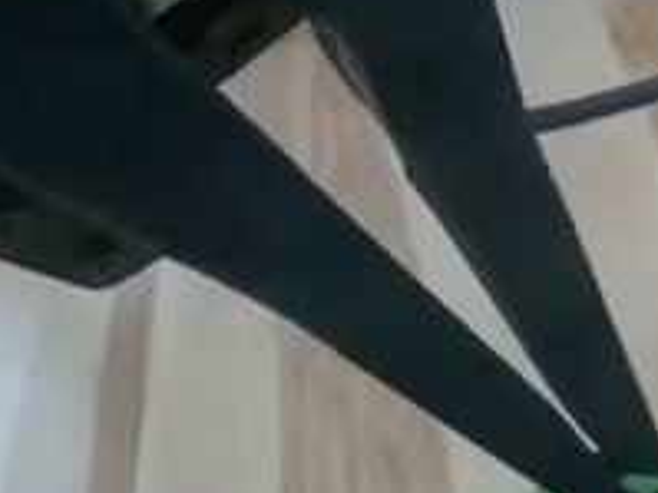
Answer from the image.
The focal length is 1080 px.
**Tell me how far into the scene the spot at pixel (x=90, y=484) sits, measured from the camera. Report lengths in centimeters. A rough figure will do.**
around 33 cm

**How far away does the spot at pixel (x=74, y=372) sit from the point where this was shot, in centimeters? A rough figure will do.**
around 37 cm

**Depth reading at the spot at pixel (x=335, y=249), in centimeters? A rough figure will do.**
around 11 cm

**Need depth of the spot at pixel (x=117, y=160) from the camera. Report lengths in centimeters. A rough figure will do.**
around 11 cm

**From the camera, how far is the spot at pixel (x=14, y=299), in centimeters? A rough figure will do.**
around 42 cm

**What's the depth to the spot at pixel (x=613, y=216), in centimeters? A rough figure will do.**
around 33 cm

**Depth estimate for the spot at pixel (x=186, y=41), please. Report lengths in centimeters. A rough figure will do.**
around 13 cm

